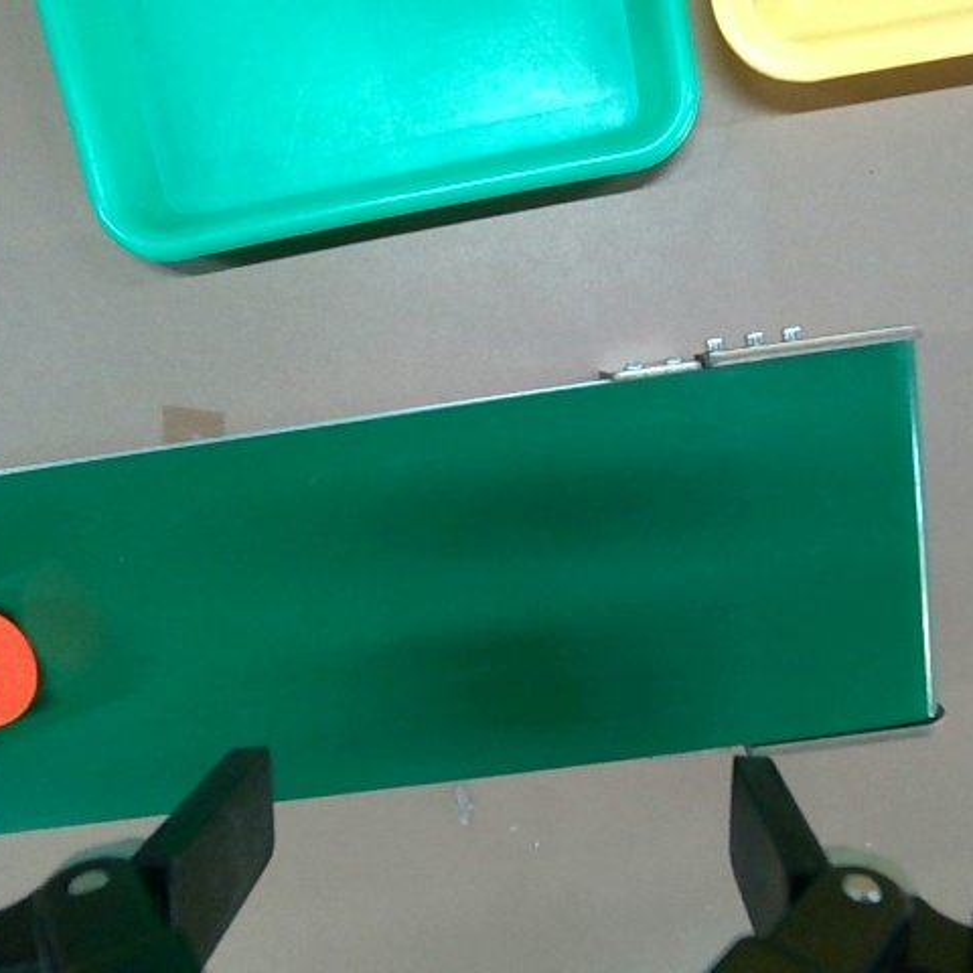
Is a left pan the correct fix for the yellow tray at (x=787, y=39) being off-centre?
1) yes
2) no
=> 2
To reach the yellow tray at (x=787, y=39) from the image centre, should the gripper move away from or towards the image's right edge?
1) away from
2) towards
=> 2
